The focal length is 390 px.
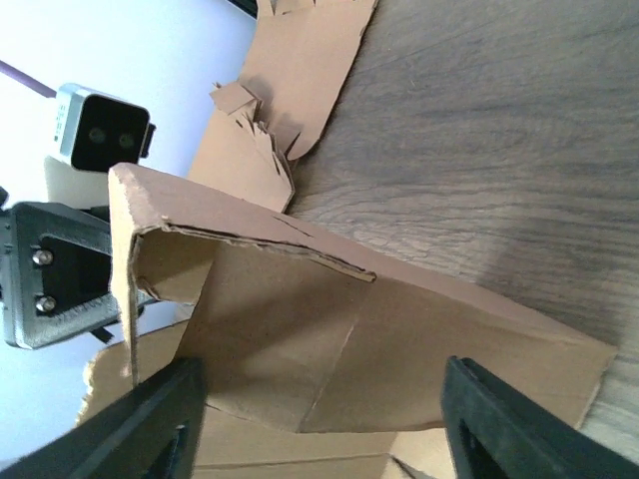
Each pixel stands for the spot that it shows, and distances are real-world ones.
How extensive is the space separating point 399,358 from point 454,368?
30 millimetres

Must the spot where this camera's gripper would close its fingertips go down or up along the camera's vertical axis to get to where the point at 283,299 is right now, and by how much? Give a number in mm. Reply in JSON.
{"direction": "up", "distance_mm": 19}

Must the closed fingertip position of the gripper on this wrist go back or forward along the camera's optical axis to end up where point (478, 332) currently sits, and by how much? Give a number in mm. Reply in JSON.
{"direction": "forward", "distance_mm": 42}

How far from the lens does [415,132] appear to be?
13.93 inches

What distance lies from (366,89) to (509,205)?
0.227 metres

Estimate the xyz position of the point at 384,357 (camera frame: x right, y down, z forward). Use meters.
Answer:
(0.021, 0.036, 0.119)

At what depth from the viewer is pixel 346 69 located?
0.458m

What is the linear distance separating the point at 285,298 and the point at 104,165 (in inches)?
6.88

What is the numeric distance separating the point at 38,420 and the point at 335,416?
0.780 metres

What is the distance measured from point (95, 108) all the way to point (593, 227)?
0.934 feet

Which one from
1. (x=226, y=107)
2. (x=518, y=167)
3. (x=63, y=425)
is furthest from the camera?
(x=63, y=425)

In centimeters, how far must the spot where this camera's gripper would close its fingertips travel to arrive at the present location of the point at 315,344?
1.2

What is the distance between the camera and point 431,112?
1.131 feet

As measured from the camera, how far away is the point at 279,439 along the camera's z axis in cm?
21.8

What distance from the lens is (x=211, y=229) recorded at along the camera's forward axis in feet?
0.268

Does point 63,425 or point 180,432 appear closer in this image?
point 180,432

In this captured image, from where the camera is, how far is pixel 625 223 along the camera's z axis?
0.212 meters

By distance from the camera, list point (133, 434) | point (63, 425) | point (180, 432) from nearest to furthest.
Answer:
point (133, 434) < point (180, 432) < point (63, 425)

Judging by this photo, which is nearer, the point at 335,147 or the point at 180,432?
the point at 180,432

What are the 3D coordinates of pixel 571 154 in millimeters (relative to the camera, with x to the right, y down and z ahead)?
(160, -54, 243)

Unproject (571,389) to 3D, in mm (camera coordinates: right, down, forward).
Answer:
(121, 72, 184)

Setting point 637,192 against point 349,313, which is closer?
point 349,313

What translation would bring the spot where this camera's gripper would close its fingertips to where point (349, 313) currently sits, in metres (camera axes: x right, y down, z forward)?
(0.007, -0.014, 0.013)

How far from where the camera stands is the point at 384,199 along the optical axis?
1.193 feet

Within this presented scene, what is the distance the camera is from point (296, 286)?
0.099 meters

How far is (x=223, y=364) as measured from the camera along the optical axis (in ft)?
0.314

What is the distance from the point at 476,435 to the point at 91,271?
0.189 metres
